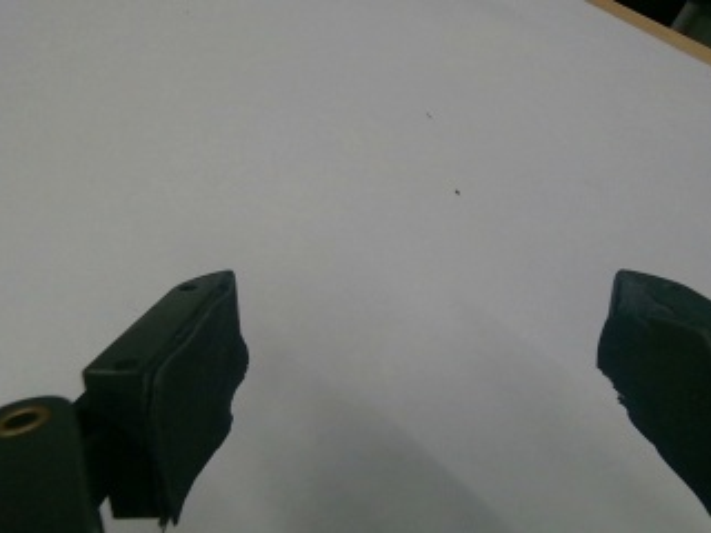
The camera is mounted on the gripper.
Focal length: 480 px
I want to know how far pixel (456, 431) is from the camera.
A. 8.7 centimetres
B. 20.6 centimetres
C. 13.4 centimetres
C
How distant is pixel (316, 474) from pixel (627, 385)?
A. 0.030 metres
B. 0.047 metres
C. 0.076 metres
C
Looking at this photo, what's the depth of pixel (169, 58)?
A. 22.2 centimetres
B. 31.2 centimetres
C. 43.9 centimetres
A
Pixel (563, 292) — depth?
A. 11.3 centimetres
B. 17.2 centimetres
B
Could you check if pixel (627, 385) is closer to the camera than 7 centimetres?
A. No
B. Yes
A
